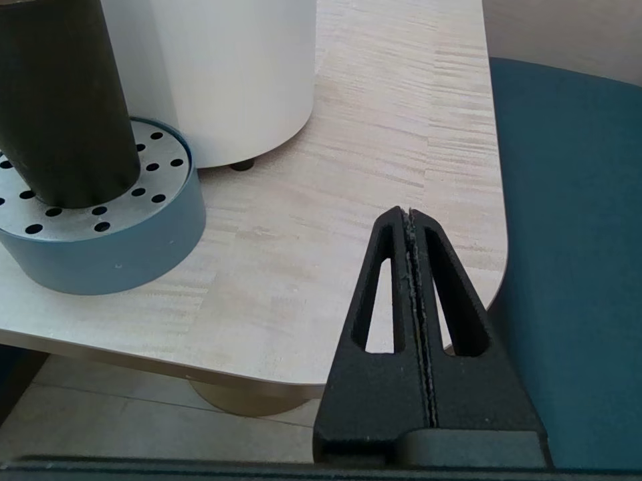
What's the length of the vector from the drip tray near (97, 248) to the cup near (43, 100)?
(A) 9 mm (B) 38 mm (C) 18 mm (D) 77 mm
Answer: D
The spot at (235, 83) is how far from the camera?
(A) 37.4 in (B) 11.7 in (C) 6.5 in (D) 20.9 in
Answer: B
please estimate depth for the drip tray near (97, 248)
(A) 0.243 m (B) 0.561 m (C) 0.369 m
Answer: A
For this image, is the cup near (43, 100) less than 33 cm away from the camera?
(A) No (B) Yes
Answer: B
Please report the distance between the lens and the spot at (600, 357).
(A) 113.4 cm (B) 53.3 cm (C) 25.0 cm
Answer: B
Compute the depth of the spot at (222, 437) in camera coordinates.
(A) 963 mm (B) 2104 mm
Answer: A
